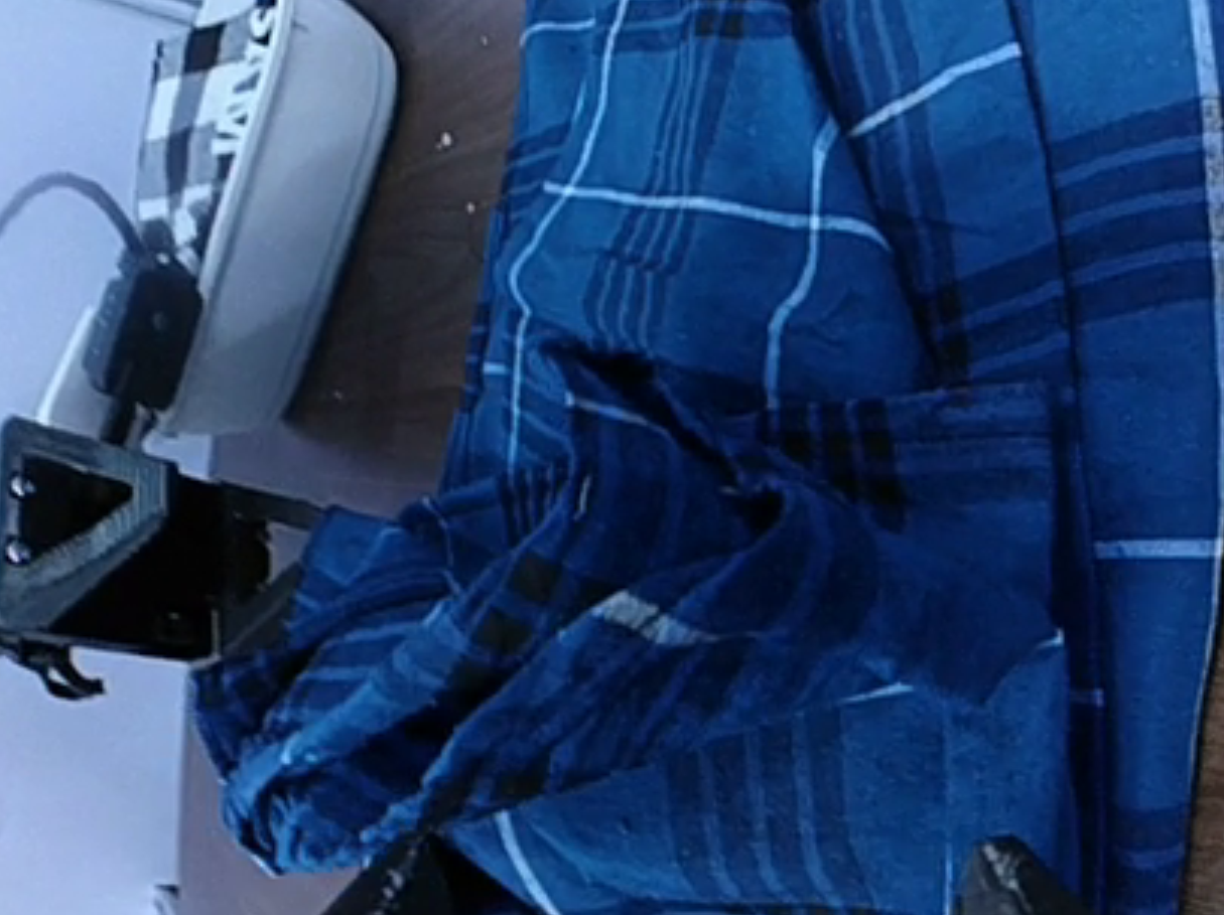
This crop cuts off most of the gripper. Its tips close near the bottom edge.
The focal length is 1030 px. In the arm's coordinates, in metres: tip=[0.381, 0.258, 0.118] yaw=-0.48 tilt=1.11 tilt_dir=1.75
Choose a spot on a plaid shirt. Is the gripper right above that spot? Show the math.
Plaid shirt: pixel (808, 578)
Where the gripper would land: (1156, 804)
Offset right in the image: about -0.041 m
Offset up in the image: about 0.044 m
Image right, in the arm's axes = (cos(yaw), sin(yaw)) = (cos(-0.48), sin(-0.48)) = (0.887, -0.462)
Image up, in the arm's axes = (-sin(yaw), cos(yaw)) = (0.462, 0.887)
Move = offset right * image right + offset up * image up = -0.041 * (0.887, -0.462) + 0.044 * (0.462, 0.887) = (-0.016, 0.058) m
New position = tip + move = (0.381, 0.258) + (-0.016, 0.058) = (0.365, 0.316) m
Distance to move = sqrt((-0.016)^2 + 0.058^2) = 0.060 m
Lined up (within 0.02 m)? 0.060 >= 0.02, so no
